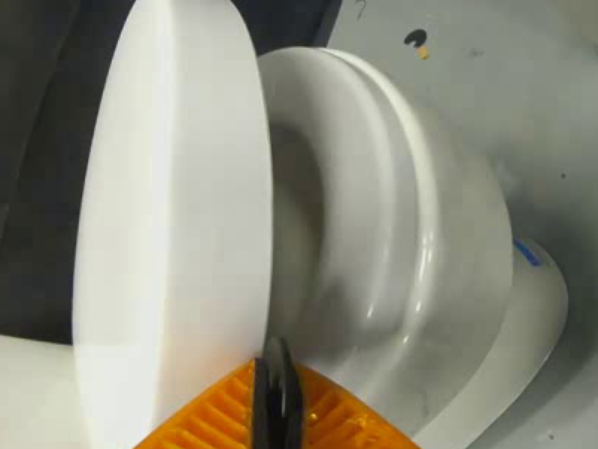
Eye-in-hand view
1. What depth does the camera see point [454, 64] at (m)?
Point [454, 64] sits about 0.703 meters away.
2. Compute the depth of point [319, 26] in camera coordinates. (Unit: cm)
108.9 centimeters.
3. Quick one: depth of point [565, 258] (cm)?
53.6 centimeters or so.
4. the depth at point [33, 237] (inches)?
Roughly 41.0 inches.
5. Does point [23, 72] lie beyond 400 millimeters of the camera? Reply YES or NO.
YES.
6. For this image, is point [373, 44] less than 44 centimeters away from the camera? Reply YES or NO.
NO.
